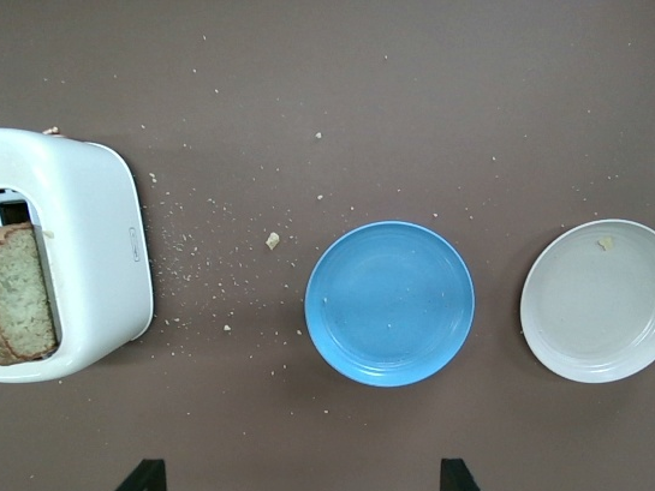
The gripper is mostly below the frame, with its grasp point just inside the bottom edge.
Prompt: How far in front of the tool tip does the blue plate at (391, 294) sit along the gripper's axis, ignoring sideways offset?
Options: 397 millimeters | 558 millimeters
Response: 397 millimeters

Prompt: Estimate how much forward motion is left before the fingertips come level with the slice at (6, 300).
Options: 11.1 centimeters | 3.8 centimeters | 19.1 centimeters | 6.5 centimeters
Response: 19.1 centimeters

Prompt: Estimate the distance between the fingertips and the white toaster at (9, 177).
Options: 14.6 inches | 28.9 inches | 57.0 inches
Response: 14.6 inches

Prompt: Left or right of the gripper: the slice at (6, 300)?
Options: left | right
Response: left

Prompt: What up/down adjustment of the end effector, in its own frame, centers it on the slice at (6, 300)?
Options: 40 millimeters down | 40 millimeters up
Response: 40 millimeters up

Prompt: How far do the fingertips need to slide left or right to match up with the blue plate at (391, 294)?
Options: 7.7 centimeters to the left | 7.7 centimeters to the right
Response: 7.7 centimeters to the right

